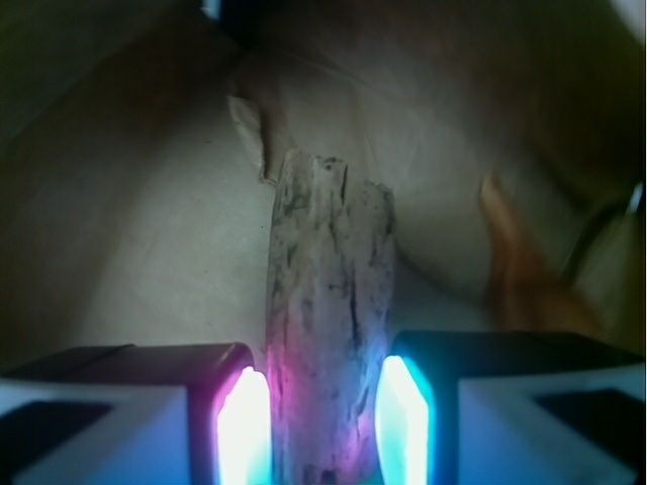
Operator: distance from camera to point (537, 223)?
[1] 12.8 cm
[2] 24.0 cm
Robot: 1
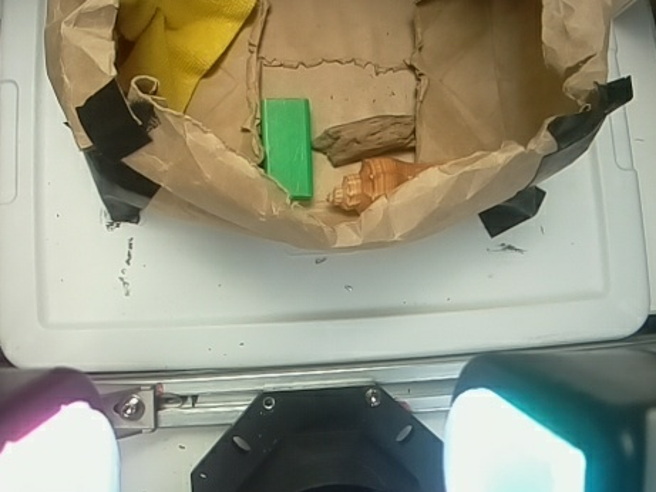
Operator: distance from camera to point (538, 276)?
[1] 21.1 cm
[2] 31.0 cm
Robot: 2
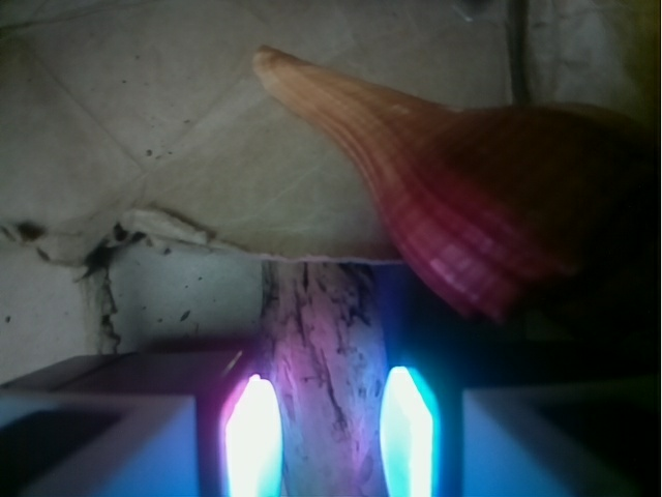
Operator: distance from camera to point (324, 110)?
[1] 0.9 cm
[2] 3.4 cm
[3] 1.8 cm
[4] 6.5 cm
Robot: 4
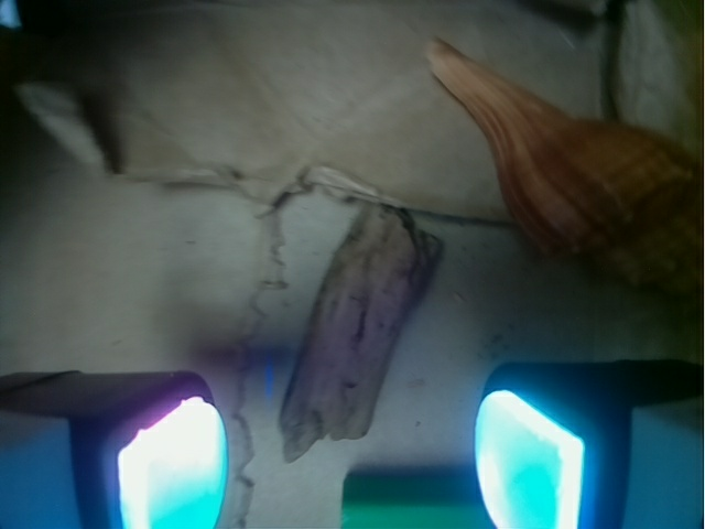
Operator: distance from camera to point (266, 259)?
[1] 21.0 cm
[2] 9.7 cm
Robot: 2
